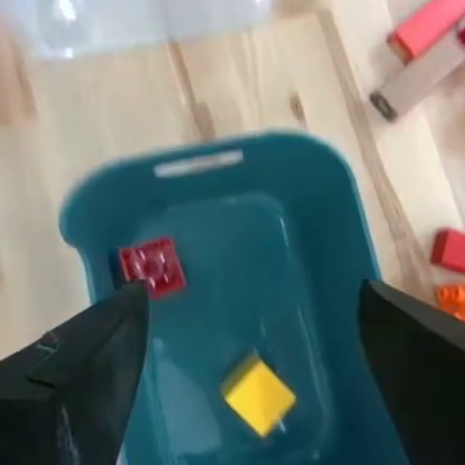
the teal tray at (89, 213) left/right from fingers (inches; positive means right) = -3.1
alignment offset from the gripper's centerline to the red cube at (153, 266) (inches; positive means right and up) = -2.1, -2.2
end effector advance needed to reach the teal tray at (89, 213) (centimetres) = 10.6
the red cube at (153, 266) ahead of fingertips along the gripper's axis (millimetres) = 135
